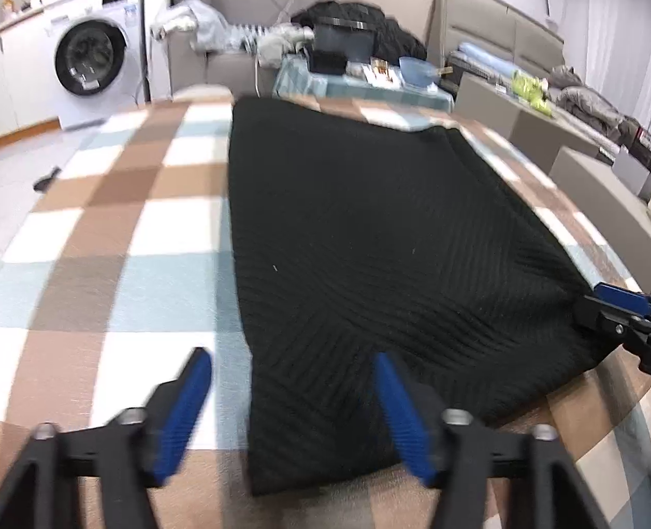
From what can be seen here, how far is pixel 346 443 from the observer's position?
0.416 ft

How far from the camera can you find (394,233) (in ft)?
0.738

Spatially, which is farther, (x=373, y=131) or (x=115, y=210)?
(x=373, y=131)

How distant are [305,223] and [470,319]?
12.3cm

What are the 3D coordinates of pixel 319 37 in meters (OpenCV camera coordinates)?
(-0.002, -0.996, 1.144)

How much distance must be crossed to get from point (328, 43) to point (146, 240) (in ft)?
4.306

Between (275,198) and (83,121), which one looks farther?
(83,121)

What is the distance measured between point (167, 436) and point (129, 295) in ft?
0.503

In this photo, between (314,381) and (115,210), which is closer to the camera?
(314,381)

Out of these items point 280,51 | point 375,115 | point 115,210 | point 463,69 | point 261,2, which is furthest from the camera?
point 463,69

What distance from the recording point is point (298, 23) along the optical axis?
1562mm

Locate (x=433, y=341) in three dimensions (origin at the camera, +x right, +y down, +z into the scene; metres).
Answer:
(0.060, 0.042, 0.167)

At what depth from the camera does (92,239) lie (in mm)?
213

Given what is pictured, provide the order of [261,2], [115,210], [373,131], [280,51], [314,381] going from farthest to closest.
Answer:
[261,2] → [280,51] → [373,131] → [115,210] → [314,381]

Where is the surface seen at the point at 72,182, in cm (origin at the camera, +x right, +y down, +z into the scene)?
(-27.9, -9.5, 26.5)

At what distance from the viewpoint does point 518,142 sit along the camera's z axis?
783mm

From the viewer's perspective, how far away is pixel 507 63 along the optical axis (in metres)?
2.227

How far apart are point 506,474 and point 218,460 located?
0.127m

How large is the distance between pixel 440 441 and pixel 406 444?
13 millimetres

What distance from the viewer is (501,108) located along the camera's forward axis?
2.643 feet

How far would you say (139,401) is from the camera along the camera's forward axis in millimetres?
138

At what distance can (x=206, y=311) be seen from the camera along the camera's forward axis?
0.616 feet

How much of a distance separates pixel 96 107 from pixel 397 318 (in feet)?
7.281
